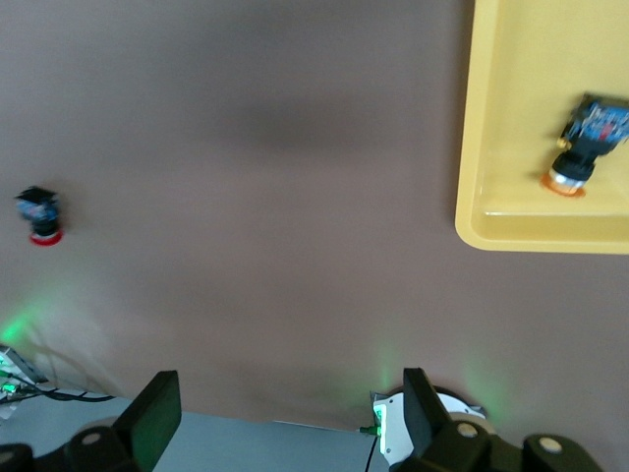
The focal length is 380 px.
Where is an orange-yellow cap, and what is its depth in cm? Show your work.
Pixel: (564, 185)
Opposite edges: (543, 176), (584, 194)
Size in pixels = √((584 - 543)² + (194 - 176)²) = 45 px
Real size ≈ 3.6 cm
Distance from the camera = focal length × real size / size in pixels = 380 × 3.6 / 45 = 30.4 cm
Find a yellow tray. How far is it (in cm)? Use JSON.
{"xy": [512, 119], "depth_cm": 31.9}
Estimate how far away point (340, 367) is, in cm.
64.3
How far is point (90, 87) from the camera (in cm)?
37.6
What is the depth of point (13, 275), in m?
0.660
